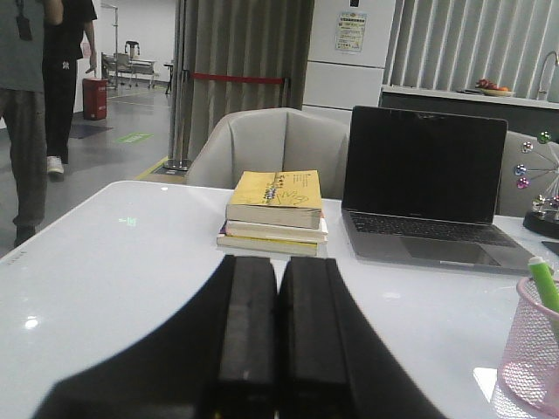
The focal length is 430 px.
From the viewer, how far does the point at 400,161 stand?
2.748 feet

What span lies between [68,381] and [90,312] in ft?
1.440

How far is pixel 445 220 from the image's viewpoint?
2.794 ft

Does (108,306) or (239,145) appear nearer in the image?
(108,306)

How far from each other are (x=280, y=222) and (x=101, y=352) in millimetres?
316

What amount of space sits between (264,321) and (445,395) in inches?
14.74

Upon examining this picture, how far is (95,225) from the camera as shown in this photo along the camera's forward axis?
0.676 meters

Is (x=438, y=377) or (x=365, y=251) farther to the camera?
(x=365, y=251)

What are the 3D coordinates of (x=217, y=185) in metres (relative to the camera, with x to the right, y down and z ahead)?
(-0.148, -0.011, 1.014)

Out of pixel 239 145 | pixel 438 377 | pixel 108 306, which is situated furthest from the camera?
pixel 239 145

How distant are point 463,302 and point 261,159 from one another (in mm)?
632

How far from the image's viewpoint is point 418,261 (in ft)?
2.134

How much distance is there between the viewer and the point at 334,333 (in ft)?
0.267

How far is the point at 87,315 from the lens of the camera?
0.450 metres

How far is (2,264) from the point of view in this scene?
1.751ft

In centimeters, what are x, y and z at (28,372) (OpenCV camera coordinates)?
(-21.3, 15.4, 36.5)

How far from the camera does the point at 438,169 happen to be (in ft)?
2.758

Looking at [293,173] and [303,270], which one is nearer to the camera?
[303,270]

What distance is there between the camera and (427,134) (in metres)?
0.832

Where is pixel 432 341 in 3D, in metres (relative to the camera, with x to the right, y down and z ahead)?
(0.165, 0.164, 0.467)

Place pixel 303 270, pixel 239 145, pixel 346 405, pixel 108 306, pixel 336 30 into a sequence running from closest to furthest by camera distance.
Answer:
pixel 346 405 → pixel 303 270 → pixel 108 306 → pixel 239 145 → pixel 336 30

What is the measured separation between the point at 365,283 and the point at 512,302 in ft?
0.628

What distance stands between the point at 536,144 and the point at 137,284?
94.4 cm
